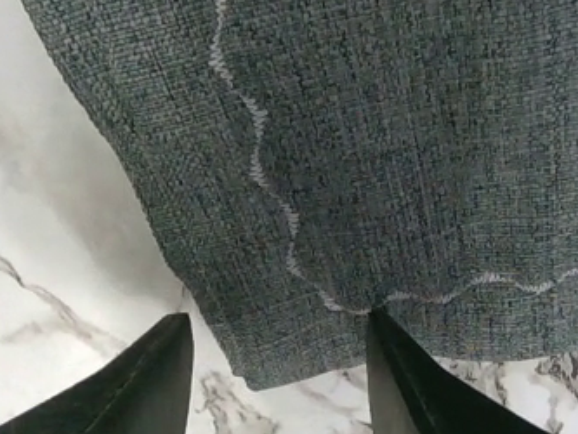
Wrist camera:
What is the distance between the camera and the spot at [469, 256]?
5.2 inches.
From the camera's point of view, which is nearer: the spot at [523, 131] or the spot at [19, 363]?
The spot at [523, 131].
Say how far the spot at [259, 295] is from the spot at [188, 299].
0.7 inches.
